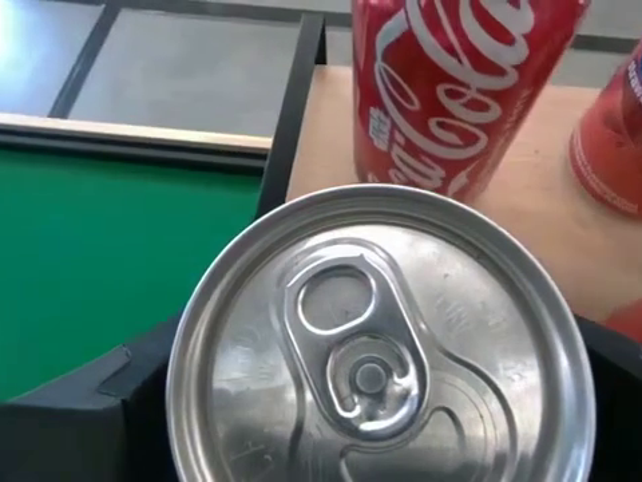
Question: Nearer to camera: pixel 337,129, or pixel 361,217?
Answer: It looks like pixel 361,217 is nearer.

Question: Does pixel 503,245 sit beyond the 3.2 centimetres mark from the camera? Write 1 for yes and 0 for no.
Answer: 1

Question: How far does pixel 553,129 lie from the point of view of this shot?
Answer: It's about 21.7 centimetres away.

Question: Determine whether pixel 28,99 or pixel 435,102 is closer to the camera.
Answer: Pixel 435,102, I think.

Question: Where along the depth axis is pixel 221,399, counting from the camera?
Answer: Roughly 7.1 centimetres from the viewpoint.

